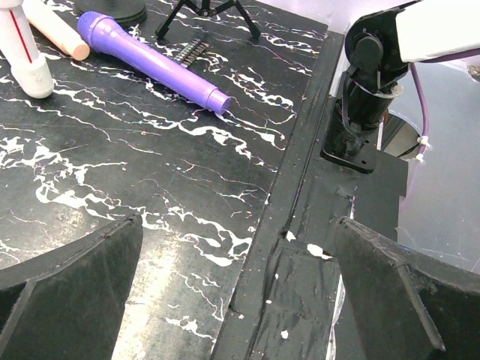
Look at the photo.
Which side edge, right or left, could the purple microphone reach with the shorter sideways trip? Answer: Left.
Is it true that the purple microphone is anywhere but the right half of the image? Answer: Yes.
